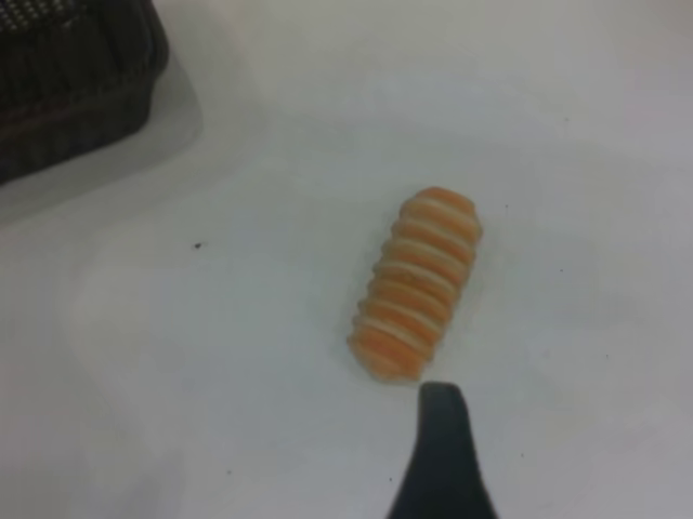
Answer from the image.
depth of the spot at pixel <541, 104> 0.543 meters.
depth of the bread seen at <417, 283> 0.440 meters.
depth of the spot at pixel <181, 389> 0.462 meters.
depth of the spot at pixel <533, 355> 0.458 meters.
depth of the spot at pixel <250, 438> 0.445 meters.
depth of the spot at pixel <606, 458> 0.428 meters.
